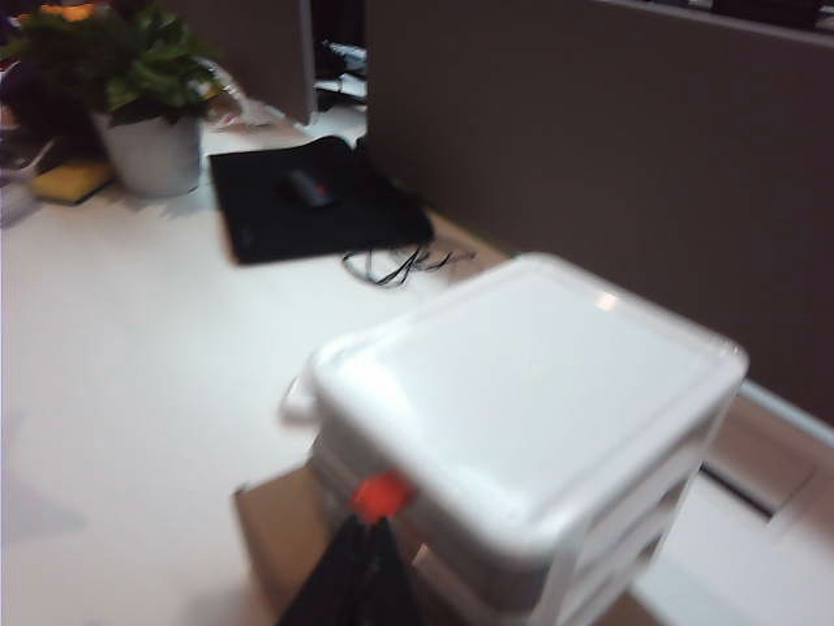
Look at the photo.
How much does the wrist need to advance for the fingertips to be even with the drawer at (x=534, y=417)?
(1) 35 millimeters
(2) 80 millimeters
(3) 53 millimeters
(4) 120 millimeters
4
Determine how far the end effector tips are from the brown box at (x=280, y=528).
(1) 297 millimeters
(2) 210 millimeters
1
Is the gripper's aim off the drawer at (x=534, y=417) by no more than 50 millimeters?
(1) No
(2) Yes
1
